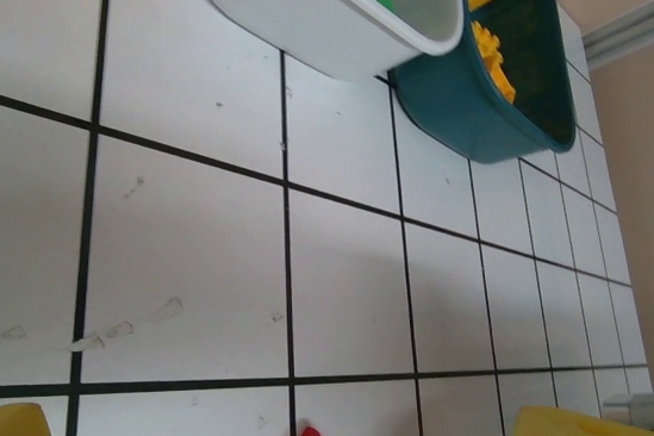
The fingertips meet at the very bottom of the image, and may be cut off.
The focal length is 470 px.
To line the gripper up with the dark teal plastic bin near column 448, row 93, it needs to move 4.3 inches to the right.
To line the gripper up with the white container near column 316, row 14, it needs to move 0.7 inches to the right.
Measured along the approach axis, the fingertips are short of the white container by 7.3 inches.
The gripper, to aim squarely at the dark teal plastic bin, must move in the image up.
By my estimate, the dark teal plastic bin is 11.9 inches from the camera.
